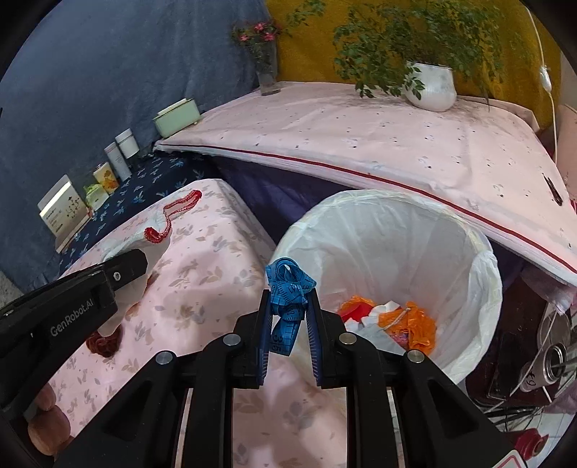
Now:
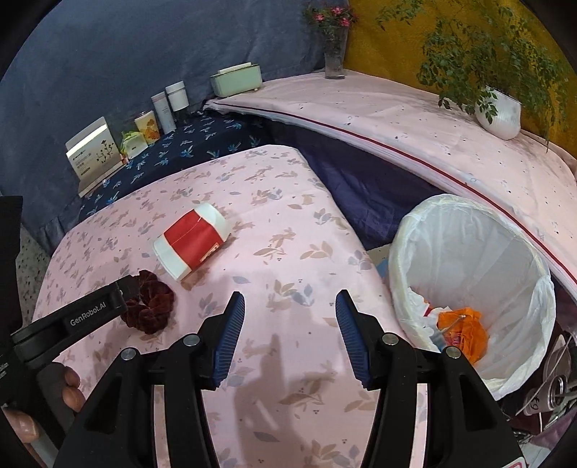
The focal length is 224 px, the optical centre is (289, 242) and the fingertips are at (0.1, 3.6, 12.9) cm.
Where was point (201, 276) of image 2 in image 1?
[136, 309]
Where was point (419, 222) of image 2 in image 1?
[306, 229]
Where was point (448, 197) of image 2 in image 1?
[345, 194]
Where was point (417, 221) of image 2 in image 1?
[302, 229]
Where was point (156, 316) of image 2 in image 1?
[107, 343]
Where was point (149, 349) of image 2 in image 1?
[108, 368]
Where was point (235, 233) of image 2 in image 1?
[159, 270]
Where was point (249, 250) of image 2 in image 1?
[166, 283]
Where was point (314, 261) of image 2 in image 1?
[208, 285]
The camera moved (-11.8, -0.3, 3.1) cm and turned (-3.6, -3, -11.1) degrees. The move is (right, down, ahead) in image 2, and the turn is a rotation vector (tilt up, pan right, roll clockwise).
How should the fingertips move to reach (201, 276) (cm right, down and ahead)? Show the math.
In image 1: (136, 309)
Lens distortion: too large to triangulate
Depth by eye ≈ 23.9 cm
Right of the camera ≈ -10.1 cm
Down from the camera ≈ 4.0 cm
From the fingertips = (right, down, depth) − fingertips = (-10.1, 4.0, 23.9) − (0.1, 3.6, 12.9) = (-10.2, 0.4, 11.0) cm
Is that point where the fingertips would close? no
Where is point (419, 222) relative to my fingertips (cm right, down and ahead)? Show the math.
In image 1: (306, 229)
Lens distortion: too large to triangulate
Depth by eye ≈ 23.5 cm
Right of the camera ≈ 15.4 cm
Down from the camera ≈ -2.3 cm
From the fingertips = (right, down, depth) − fingertips = (15.4, -2.3, 23.5) − (0.1, 3.6, 12.9) = (15.3, -5.9, 10.6) cm
Is that point where the fingertips would close? no
